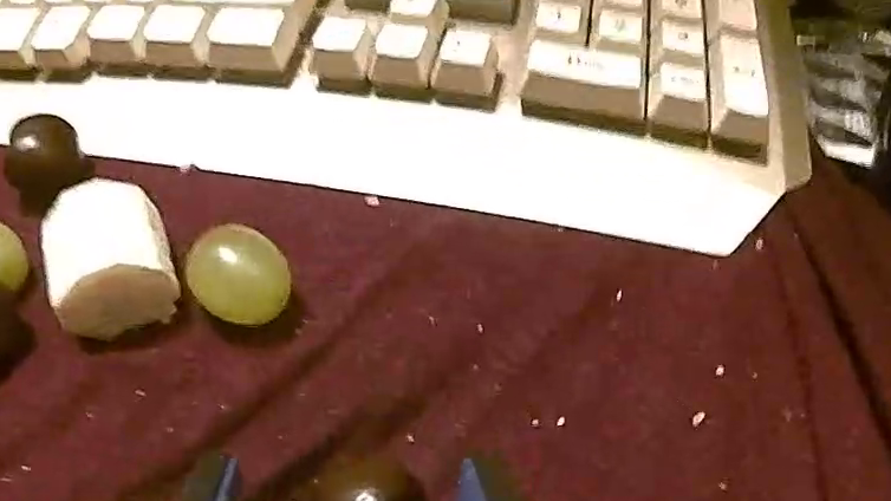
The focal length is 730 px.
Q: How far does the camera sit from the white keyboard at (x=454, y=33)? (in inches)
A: 8 in
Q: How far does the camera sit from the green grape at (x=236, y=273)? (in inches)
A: 6 in
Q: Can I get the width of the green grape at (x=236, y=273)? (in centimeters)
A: 3 cm
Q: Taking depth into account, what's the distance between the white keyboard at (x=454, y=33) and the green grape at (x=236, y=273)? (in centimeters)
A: 10 cm
